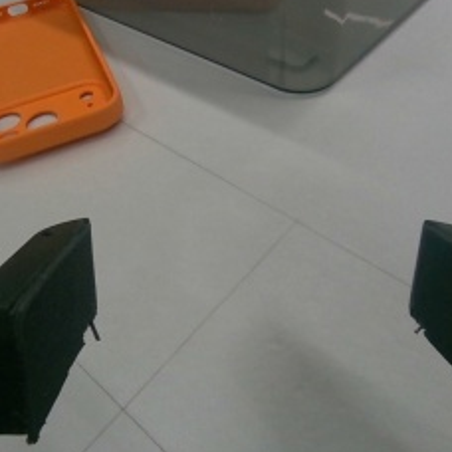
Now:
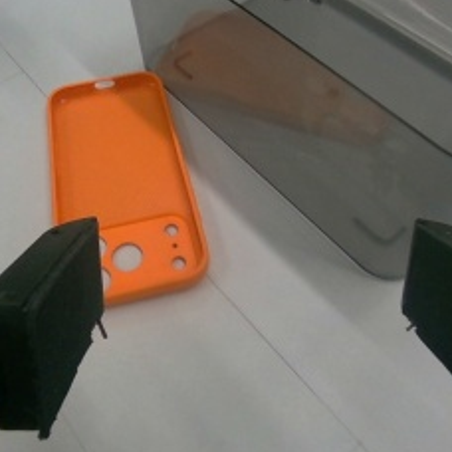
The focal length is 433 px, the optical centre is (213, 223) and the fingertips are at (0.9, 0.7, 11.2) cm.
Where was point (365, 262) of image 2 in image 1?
[281, 81]
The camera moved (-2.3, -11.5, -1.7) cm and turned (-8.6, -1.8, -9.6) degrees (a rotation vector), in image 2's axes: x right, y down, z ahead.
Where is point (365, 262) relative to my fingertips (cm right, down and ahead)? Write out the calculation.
In image 1: (281, 81)
Lens distortion: small
Without the rotation = (281, 81) rotated by (8.6, 1.8, 9.6) degrees = (330, 20)
Disparity in y = 20 - 262 = -242 px
Pixels from centre = 20 - 223 = -203 px
Depth = (focal length · move down - pixels from centre · move ahead) / disparity = (433 · (-11.5) - (-203) · (-1.7)) / (-242) = (-4979.5 - 345.1) / (-242) = -5324.6 / (-242) = 22.0 cm
Right of the camera = (x - centre x) · depth / focal length = (365 - 213) · 22.0 / 433 = 7.7 cm
Down from the camera = (y - centre y) · depth / focal length = (262 - 223) · 22.0 / 433 = 2.0 cm
From the fingertips = (right, down, depth) - fingertips = (7.7, 2.0, 22.0) - (0.9, 0.7, 11.2) = (6.8, 1.3, 10.8) cm
Between the fingers? no
